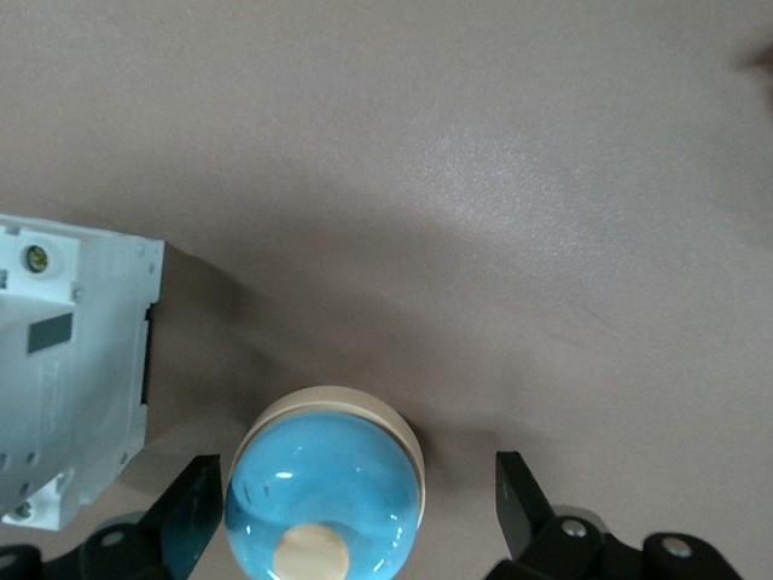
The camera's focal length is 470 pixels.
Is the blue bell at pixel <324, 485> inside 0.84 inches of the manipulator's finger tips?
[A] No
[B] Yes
[A] No
